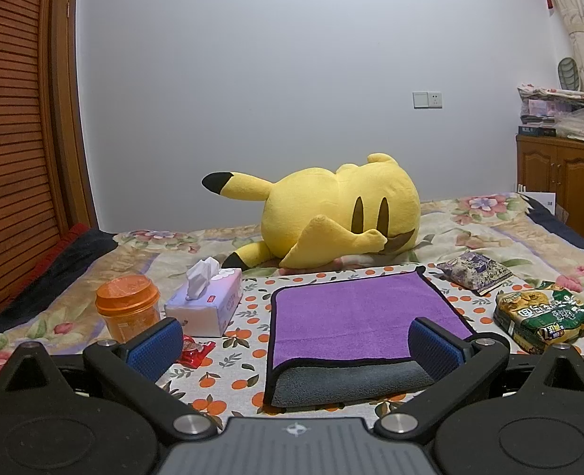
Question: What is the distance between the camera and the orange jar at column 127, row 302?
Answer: around 36.8 centimetres

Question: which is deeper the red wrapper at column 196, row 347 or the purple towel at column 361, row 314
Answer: the purple towel

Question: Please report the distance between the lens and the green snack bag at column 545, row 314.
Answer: around 38.8 centimetres

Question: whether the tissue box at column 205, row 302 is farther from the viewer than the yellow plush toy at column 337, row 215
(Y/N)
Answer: N

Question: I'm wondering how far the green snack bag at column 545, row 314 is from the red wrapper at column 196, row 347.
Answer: around 49.9 centimetres

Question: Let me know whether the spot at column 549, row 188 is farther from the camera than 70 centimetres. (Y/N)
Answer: Y

